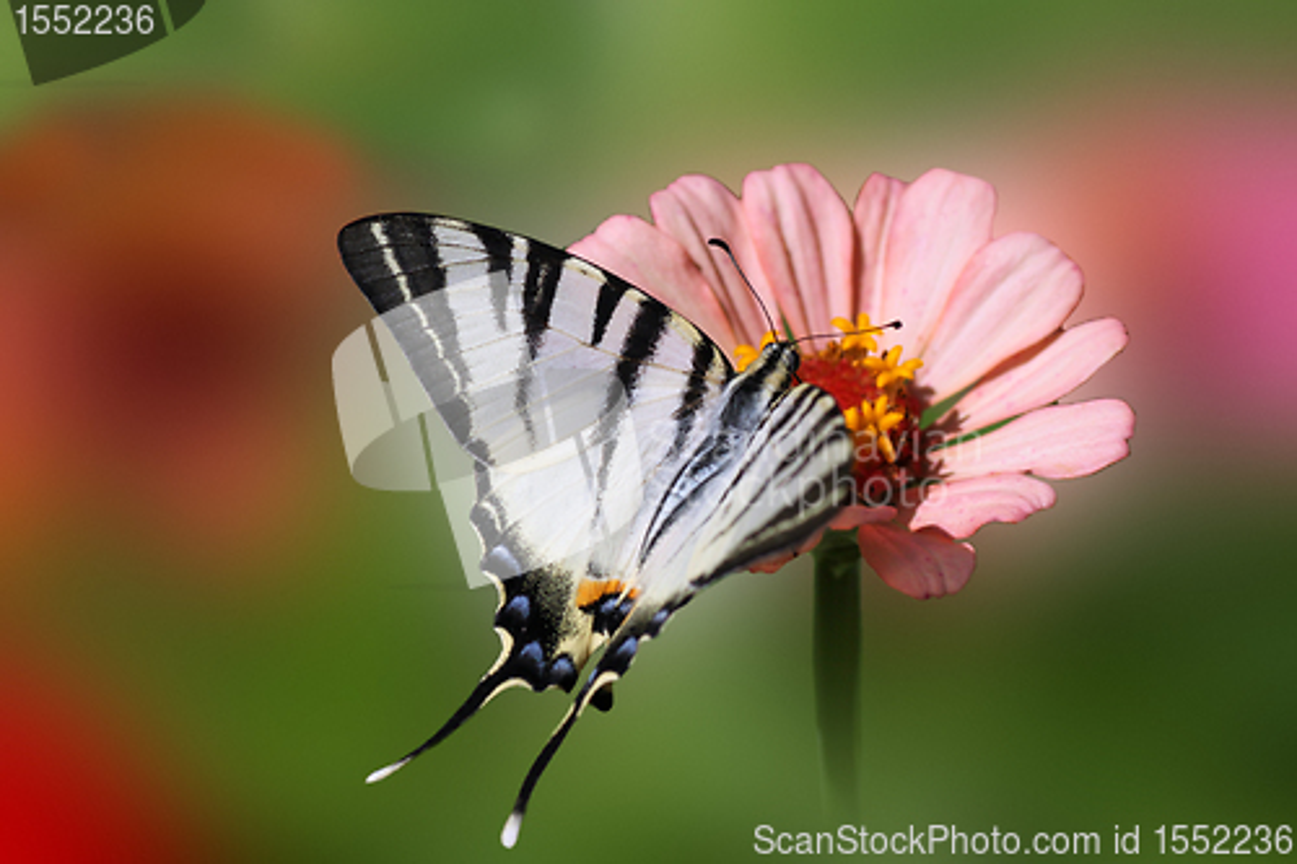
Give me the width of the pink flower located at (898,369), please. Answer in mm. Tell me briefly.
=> The estimated width of the pink flower located at (898,369) is 47 millimeters.
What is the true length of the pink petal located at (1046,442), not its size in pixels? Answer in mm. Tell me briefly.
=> Tip to tip, the pink petal located at (1046,442) measures about 16 millimeters.
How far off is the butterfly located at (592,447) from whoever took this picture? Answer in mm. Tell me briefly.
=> The camera sees the butterfly located at (592,447) at a depth of 143 millimeters.
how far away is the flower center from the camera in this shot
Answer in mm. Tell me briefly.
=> The z-distance from the camera to the flower center is 149 millimeters.
